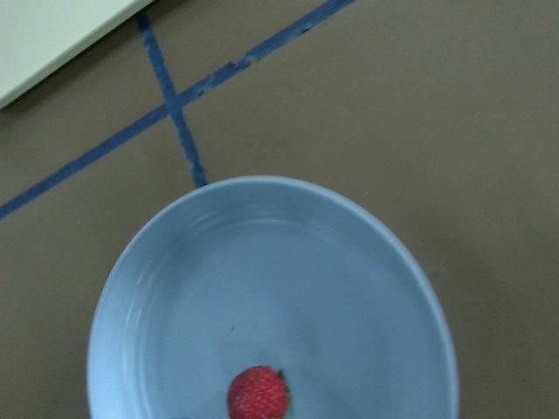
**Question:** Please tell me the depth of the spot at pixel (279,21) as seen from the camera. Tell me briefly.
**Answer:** I'd estimate 255 millimeters.

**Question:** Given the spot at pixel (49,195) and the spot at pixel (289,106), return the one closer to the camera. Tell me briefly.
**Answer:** Should be the spot at pixel (289,106).

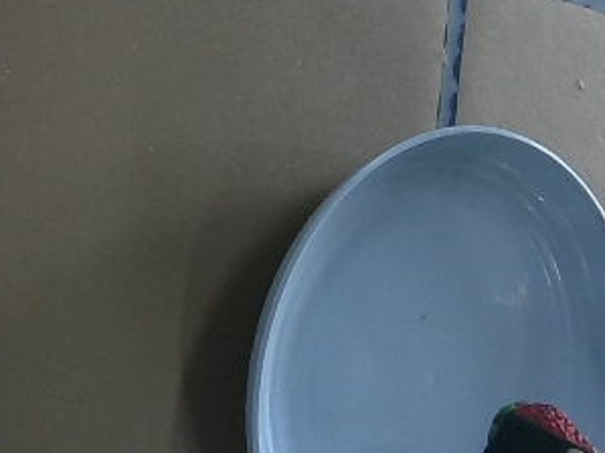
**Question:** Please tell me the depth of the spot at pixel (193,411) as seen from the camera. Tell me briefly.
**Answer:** I'd estimate 329 millimeters.

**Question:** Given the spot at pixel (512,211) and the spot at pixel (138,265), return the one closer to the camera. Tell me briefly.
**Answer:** Should be the spot at pixel (138,265).

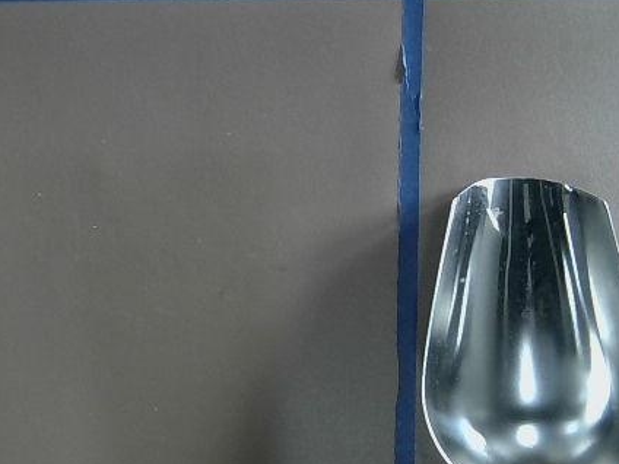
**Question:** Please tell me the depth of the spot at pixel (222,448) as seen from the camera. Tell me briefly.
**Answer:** I'd estimate 340 millimeters.

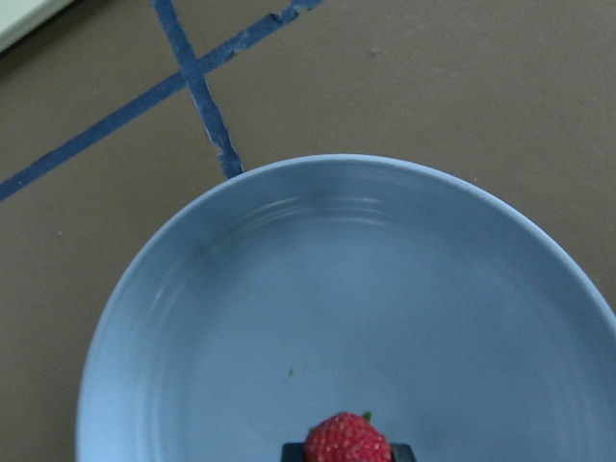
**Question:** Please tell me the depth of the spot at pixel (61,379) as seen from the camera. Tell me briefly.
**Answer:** I'd estimate 217 millimeters.

